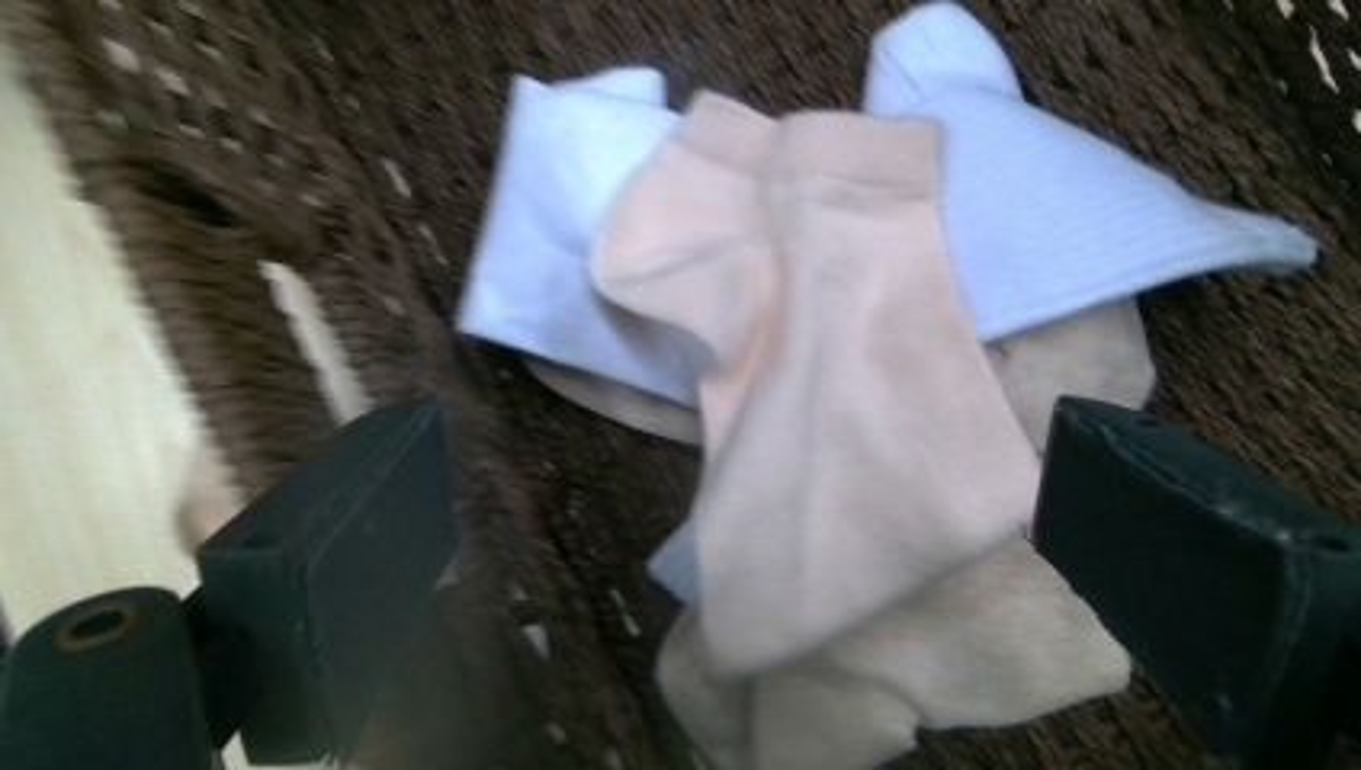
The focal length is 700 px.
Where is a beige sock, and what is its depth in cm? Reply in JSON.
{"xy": [871, 473], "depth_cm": 15.3}
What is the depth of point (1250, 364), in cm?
18.9
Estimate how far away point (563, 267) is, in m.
0.19
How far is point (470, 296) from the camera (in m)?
0.18
